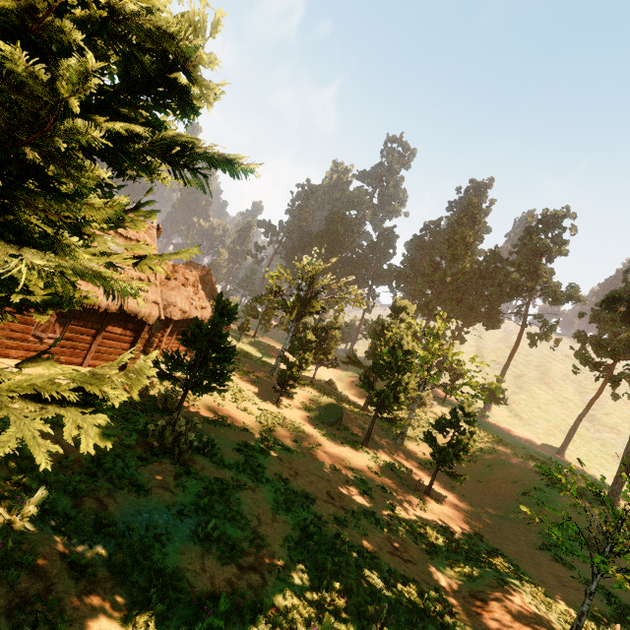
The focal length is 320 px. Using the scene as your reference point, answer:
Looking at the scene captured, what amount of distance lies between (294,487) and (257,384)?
15.8 meters

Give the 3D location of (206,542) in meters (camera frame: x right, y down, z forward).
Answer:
(-2.87, 6.01, 8.30)

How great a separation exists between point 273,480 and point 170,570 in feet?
20.0

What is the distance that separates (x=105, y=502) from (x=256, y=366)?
2540cm

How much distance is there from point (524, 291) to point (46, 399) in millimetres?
51951

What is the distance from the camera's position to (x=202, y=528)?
856cm

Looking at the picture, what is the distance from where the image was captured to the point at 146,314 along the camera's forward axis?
16266mm

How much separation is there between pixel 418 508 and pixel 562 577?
647 cm

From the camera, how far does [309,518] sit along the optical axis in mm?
11406

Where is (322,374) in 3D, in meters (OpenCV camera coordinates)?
(1.04, 8.41, 44.50)

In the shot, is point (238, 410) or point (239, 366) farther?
point (239, 366)

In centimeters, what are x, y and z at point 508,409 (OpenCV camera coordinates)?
(3024, 1470, 4925)

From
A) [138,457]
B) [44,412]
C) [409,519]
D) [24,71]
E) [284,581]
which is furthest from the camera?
[409,519]

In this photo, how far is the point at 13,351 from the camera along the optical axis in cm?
1281

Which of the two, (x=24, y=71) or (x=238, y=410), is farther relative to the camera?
(x=238, y=410)

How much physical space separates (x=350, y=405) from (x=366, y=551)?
24.9m

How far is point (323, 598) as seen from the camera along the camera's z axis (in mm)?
8023

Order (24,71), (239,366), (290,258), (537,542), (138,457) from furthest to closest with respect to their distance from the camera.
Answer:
(290,258) → (239,366) → (537,542) → (138,457) → (24,71)

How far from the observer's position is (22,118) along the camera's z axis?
5.86 ft

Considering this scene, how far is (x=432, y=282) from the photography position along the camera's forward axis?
52.7 metres

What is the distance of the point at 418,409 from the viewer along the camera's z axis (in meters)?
35.7

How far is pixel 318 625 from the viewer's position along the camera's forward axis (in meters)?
7.13

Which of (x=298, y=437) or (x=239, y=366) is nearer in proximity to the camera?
(x=298, y=437)
